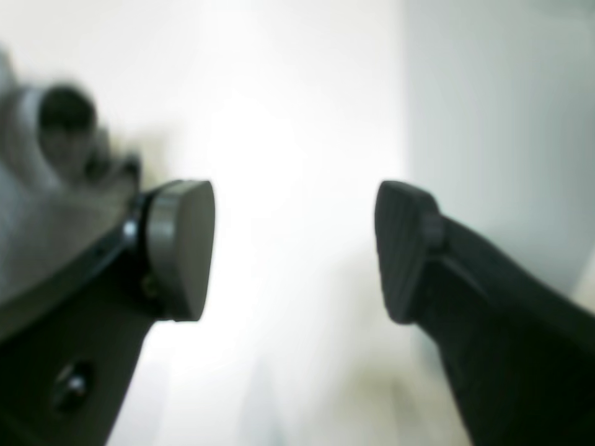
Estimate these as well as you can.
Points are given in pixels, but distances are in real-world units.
**Question:** How far are point x=343, y=178 and point x=245, y=383 from each other?
**Answer:** 15.5 centimetres.

**Question:** Quick one: depth of point x=370, y=116?
**Answer:** 26.9 centimetres.

**Question:** Which has the larger distance to the camera, point x=391, y=64 or point x=245, y=383?
**Answer:** Point x=391, y=64.

**Question:** distance from camera to point x=268, y=201?
**Answer:** 24.9 centimetres.

**Question:** What's the depth to point x=524, y=263?
**Answer:** 23.1 centimetres.

